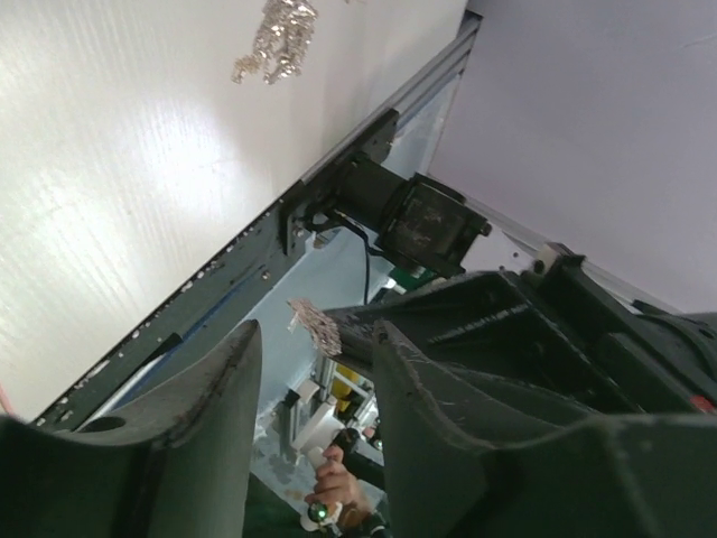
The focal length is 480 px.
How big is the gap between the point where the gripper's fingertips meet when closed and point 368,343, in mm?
27

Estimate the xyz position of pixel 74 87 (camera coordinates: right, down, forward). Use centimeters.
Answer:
(-12.3, -7.8, 19.8)

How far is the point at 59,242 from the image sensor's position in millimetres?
236

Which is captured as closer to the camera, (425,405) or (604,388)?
(425,405)

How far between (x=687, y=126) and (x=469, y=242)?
353mm

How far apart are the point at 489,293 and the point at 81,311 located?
233mm

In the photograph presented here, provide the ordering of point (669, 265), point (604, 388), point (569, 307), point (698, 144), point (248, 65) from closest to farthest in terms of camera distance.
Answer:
point (604, 388) < point (569, 307) < point (248, 65) < point (698, 144) < point (669, 265)

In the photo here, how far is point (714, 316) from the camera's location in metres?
0.235

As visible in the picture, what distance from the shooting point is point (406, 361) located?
10.5 cm

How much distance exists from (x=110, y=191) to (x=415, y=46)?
37.6cm

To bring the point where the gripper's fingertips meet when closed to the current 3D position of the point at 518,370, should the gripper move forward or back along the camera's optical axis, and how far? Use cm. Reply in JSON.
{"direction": "forward", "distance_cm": 3.2}

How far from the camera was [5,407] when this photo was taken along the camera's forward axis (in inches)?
8.76

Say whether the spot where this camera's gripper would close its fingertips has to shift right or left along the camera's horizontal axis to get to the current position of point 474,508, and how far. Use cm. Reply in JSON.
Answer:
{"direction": "right", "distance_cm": 2.7}

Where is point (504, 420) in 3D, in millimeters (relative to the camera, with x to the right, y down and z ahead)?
(21, 22, 72)

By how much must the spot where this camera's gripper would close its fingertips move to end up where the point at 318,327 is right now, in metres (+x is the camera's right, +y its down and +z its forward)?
(-0.001, 0.003, 0.024)

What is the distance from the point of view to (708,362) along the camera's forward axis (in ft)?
0.639

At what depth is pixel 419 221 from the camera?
447 millimetres

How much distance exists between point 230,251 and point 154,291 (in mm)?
80

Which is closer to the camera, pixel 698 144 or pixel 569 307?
pixel 569 307

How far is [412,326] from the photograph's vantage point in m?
0.185

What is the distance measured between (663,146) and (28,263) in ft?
2.264

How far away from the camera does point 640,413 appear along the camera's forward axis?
0.515 ft

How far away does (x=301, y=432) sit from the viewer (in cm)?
105.5

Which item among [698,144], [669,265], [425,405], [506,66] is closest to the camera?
[425,405]

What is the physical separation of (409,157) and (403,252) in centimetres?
27.9

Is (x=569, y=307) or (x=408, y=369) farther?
(x=569, y=307)

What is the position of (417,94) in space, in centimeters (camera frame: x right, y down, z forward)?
(6.9, -20.9, 58.5)
